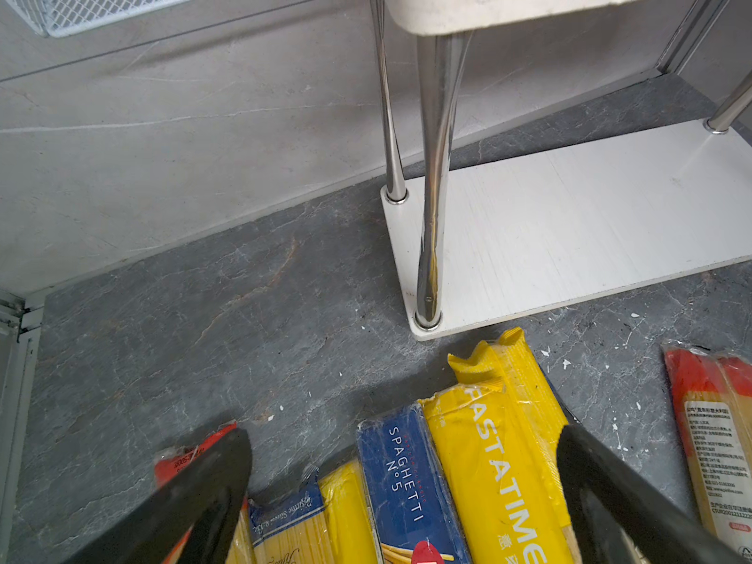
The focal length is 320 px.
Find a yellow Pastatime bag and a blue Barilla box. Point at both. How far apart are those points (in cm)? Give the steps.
Yellow Pastatime bag: at (496, 464), depth ≈ 26.9 cm
Blue Barilla box: at (408, 483), depth ≈ 27.1 cm
Offset across the image ≈ 7.7 cm
Depth offset = 27.1 - 26.9 = 0.2 cm
Distance = sqrt(offset across the image^2 + depth offset^2) = sqrt(7.7^2 + 0.2^2) = 7.7 cm
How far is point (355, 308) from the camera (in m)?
0.412
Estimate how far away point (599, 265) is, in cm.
35.3
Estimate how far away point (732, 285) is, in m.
0.405
